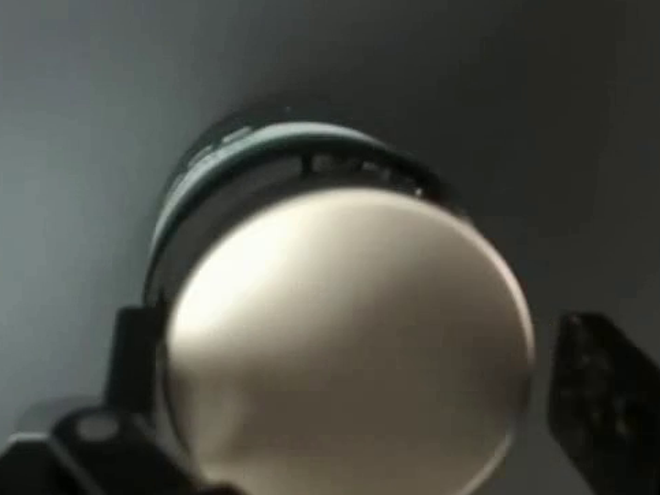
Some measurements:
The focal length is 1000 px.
Q1. Report the point-to-point distance between the surface at (619, 415) and the surface at (254, 386).
A1. roughly 52 millimetres

Q2. Tell me the distance between the camera and the surface at (48, 323).
A2. roughly 264 millimetres

Q3. Based on this photo, what's the distance between the surface at (540, 445) and the surface at (330, 237)?
A3. roughly 155 millimetres

Q4. How far from the camera would you say the surface at (619, 415) is?
A4. roughly 150 millimetres

Q5. If I'm looking through this camera, how far away is the surface at (254, 386)?
A5. roughly 152 millimetres

Q6. When you look at this picture and think about how far things are from the camera, which would you say is nearer, the surface at (540, 445) or the surface at (347, 311)?
A6. the surface at (347, 311)

Q7. how far between the surface at (48, 323) and the surface at (507, 475)
A7. roughly 132 millimetres

